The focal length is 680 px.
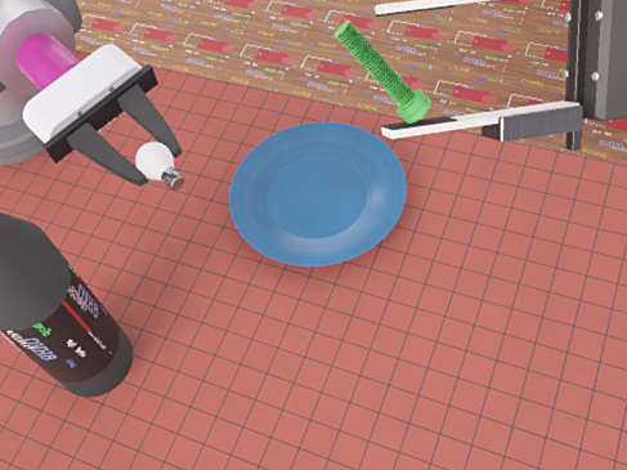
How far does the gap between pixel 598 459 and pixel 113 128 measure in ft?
1.991

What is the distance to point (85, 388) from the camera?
593 millimetres

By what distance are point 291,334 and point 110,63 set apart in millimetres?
286

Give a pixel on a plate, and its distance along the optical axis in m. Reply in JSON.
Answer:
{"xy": [317, 193], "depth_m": 0.711}

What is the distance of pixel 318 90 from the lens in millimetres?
1888

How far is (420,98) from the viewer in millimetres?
414

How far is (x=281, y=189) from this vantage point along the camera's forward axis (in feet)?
2.355

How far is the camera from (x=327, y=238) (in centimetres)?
67.8

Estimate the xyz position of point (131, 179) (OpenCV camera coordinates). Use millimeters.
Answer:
(-144, -44, 535)

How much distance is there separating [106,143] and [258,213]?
193 millimetres

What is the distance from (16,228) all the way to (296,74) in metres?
1.544

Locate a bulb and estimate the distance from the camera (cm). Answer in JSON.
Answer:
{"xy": [159, 165], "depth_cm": 53.1}

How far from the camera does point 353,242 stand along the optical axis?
26.16 inches

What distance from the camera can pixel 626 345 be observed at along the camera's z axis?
597 mm

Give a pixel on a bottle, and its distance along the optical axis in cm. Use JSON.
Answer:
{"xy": [14, 278], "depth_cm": 45.3}

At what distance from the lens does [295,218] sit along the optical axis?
697mm

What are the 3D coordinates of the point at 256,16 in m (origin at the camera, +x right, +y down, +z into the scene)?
(-0.171, -0.650, 2.076)
